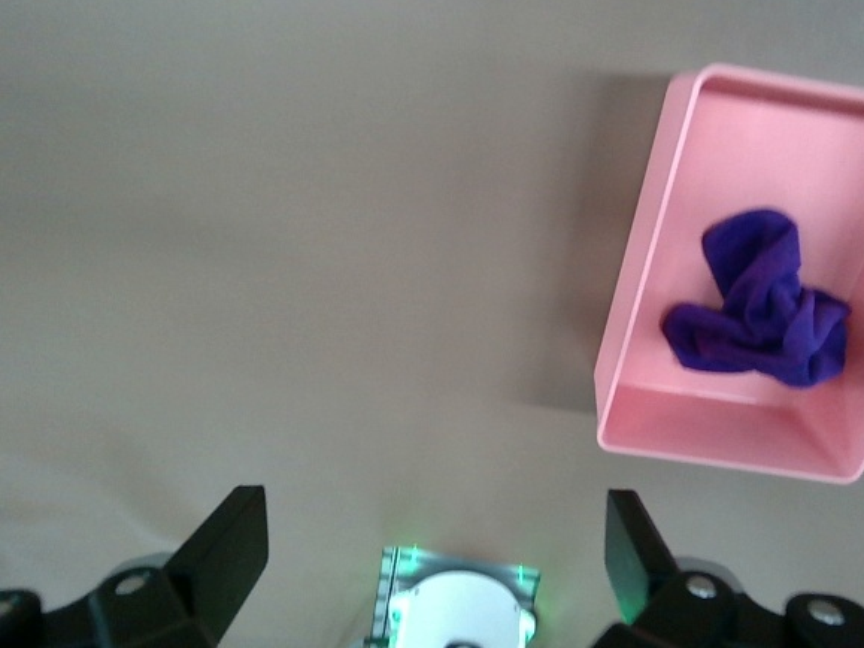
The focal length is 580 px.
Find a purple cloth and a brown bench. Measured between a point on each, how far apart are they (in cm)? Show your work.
Purple cloth: at (761, 305), depth ~ 48.7 cm
Brown bench: at (300, 184), depth ~ 52.4 cm
Difference across the image ~ 41.6 cm
Depth difference = 52.4 - 48.7 = 3.7 cm
Straight-line distance = sqrt(difference across the image**2 + depth difference**2) = sqrt(41.6**2 + 3.7**2) = 41.8 cm
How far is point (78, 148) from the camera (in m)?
0.52
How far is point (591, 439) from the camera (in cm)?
62.8
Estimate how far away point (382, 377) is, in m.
0.60
